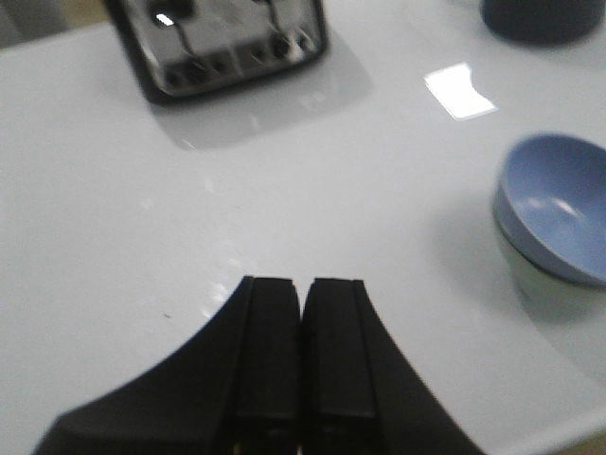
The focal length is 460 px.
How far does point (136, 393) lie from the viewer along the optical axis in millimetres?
69

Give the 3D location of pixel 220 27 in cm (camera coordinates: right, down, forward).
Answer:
(-10.3, -22.0, 57.6)

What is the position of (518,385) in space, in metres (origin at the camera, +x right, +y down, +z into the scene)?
(0.157, 0.131, 0.342)

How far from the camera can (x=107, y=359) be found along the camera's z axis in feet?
1.303

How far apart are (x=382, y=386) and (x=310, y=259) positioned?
0.365m

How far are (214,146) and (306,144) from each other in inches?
4.52

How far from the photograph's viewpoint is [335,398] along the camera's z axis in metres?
0.074

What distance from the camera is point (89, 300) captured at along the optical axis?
44.2 centimetres

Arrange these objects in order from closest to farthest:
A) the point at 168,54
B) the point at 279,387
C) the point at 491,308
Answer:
the point at 279,387, the point at 491,308, the point at 168,54

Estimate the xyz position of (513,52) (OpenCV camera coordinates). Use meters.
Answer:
(0.279, -0.205, 0.623)

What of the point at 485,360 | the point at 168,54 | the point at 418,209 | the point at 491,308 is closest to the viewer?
the point at 485,360

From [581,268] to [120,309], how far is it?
1.237 ft

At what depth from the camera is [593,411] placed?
0.324m

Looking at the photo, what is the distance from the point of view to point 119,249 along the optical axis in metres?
0.479

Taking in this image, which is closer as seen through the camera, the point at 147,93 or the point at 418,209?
the point at 418,209

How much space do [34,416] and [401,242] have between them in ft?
1.122

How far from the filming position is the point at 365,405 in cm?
7.3

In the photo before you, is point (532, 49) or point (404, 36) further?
point (404, 36)

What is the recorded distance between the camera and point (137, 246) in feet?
1.572

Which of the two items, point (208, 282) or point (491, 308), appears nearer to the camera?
point (491, 308)

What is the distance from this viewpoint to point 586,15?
1.906ft

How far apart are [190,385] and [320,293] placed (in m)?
0.042

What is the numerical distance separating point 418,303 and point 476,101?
29.3 centimetres
